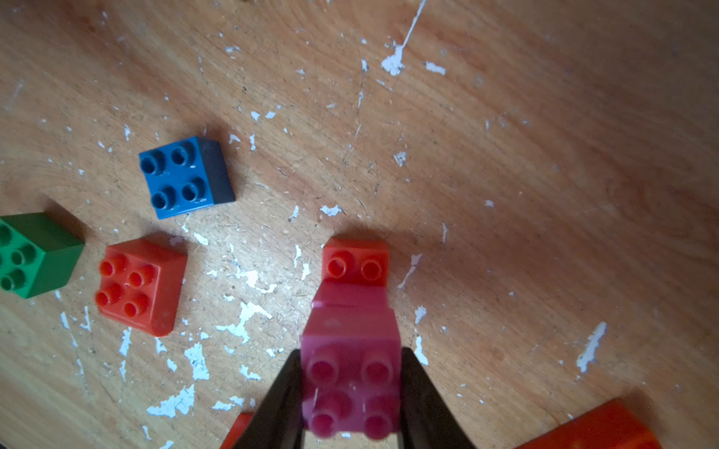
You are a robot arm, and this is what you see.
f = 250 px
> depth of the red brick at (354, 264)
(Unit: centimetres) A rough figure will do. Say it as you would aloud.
twelve centimetres
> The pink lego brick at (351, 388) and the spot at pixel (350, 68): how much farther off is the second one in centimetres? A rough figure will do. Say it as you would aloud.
five centimetres
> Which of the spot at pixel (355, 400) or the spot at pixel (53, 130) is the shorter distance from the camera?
the spot at pixel (355, 400)
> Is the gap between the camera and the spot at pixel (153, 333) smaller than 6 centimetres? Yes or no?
no
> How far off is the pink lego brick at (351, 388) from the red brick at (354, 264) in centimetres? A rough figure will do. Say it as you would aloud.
five centimetres
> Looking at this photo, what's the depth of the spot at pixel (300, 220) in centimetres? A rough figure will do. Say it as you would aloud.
fourteen centimetres
